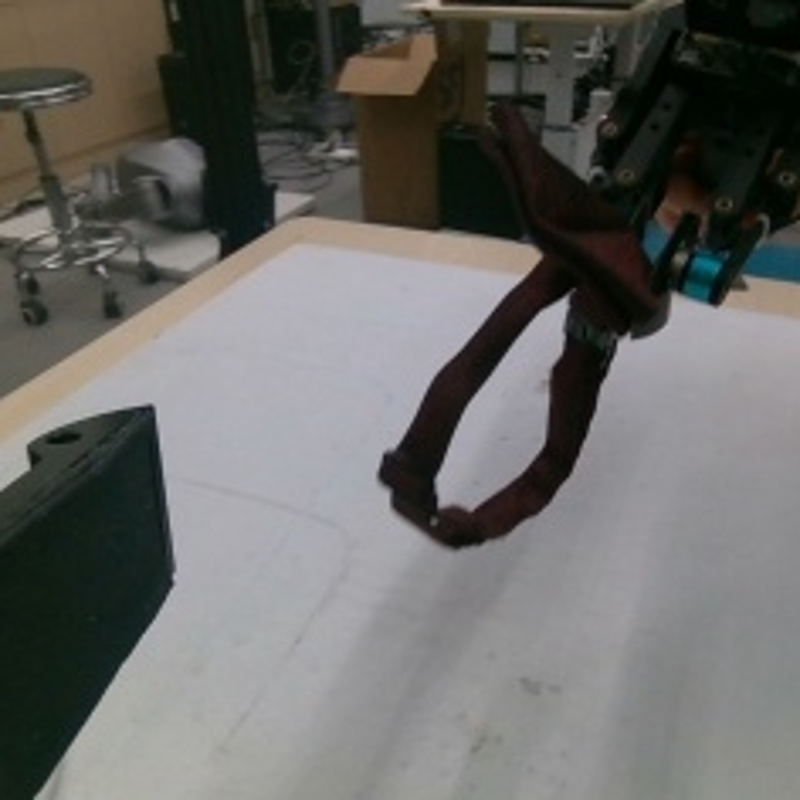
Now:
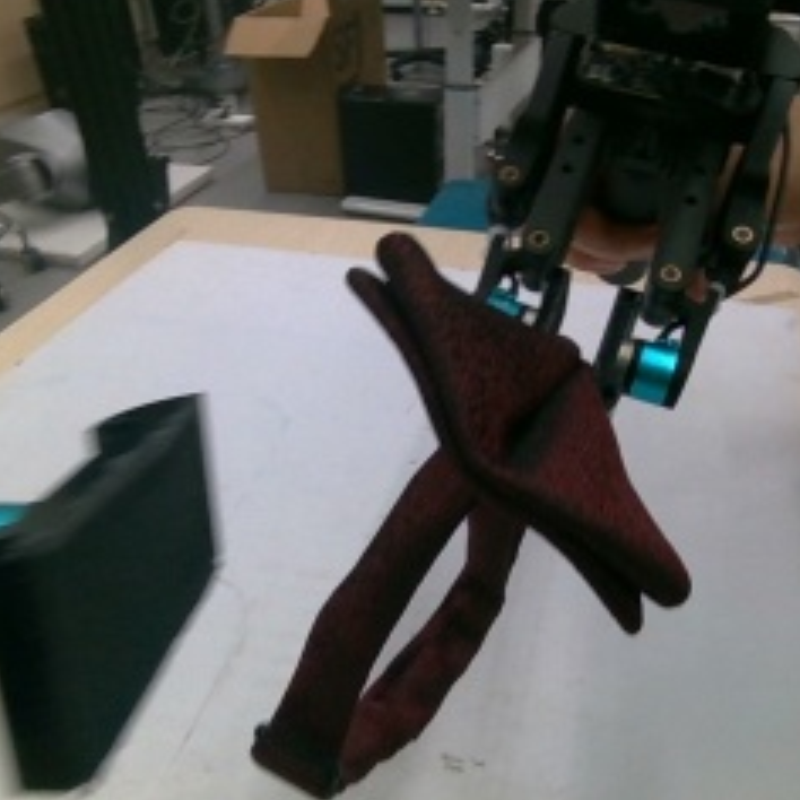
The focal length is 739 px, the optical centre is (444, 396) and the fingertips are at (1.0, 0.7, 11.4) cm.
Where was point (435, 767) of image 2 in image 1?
[515, 688]
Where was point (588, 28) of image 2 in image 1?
[682, 23]
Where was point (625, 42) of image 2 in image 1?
[710, 32]
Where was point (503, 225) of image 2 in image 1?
[601, 167]
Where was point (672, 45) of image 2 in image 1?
[748, 35]
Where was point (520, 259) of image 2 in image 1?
[611, 192]
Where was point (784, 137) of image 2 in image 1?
out of view
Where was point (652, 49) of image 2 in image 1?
[732, 38]
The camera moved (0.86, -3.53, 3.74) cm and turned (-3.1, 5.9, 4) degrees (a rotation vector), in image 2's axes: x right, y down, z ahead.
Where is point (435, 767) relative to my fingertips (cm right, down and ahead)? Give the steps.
In image 1: (515, 688)
Lens distortion: small
Without the rotation = (515, 688) rotated by (3.1, -5.9, -4) degrees = (456, 638)
Parallax in y = 638 − 767 = -129 px
Pixels from centre = 638 − 396 = 242 px
Depth = (focal length × move down − pixels from centre × move ahead) / parallax = (739 × (-3.53) − 242 × 3.74) / (-129) = (-2608.67 − 905.08) / (-129) = -3513.75 / (-129) = 27.2 cm
Right of the camera = (x − centre x) × depth / focal length = (435 − 444) × 27.2 / 739 = -0.3 cm
Down from the camera = (y − centre y) × depth / focal length = (767 − 396) × 27.2 / 739 = 13.7 cm
From the fingertips = (right, down, depth) − fingertips = (-0.3, 13.7, 27.2) − (1.0, 0.7, 11.4) = (-1.3, 13.0, 15.8) cm
If I closed now, would that point be between the fingertips? no
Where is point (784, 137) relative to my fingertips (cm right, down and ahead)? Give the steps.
In image 1: out of view, so can't triangulate
Estimated depth ≈ 20.7 cm
Right of the camera = (x − centre x) × depth / focal length = (784 − 444) × 20.7 / 739 = 9.5 cm
Down from the camera = (y − centre y) × depth / focal length = (137 − 396) × 20.7 / 739 = -7.3 cm
From the fingertips = (right, down, depth) − fingertips = (9.5, -7.3, 20.7) − (1.0, 0.7, 11.4) = (8.5, -8.0, 9.3) cm
If I closed now, would that point be between the fingertips? no
